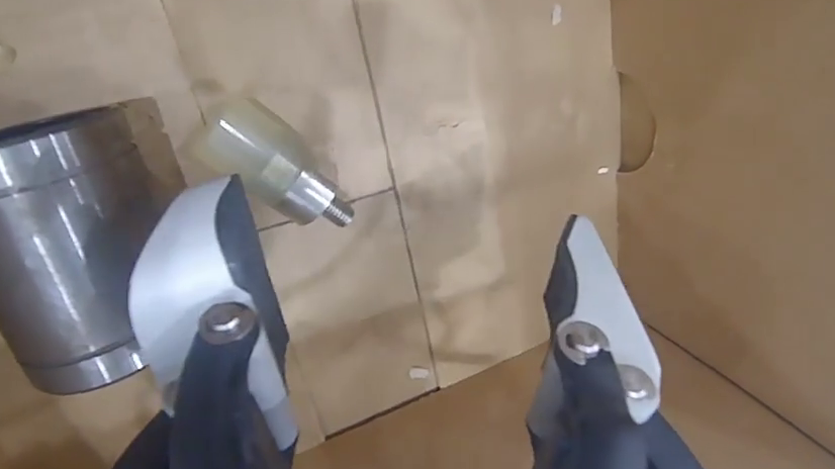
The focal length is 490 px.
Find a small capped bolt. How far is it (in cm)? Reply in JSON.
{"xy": [265, 164], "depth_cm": 17.0}
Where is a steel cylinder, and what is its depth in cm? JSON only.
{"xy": [34, 262], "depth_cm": 11.6}
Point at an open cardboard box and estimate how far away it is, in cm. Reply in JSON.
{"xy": [818, 99], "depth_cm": 14.3}
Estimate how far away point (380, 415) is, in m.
0.24
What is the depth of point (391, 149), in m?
0.20
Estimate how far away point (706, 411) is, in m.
0.20
